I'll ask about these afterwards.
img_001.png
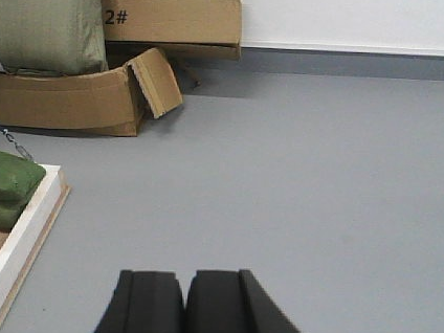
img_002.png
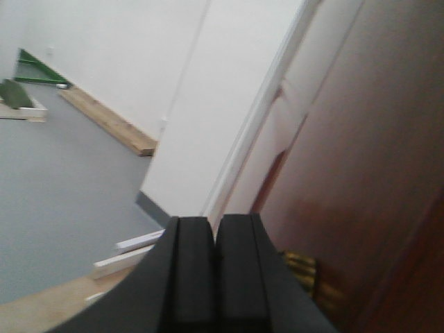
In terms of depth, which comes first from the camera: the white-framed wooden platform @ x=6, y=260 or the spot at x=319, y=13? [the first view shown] white-framed wooden platform @ x=6, y=260
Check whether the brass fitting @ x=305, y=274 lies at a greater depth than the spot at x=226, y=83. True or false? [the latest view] False
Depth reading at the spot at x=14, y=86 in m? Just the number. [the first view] 1.66
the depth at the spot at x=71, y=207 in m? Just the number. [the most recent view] 2.21
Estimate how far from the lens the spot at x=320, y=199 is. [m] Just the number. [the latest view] 0.24
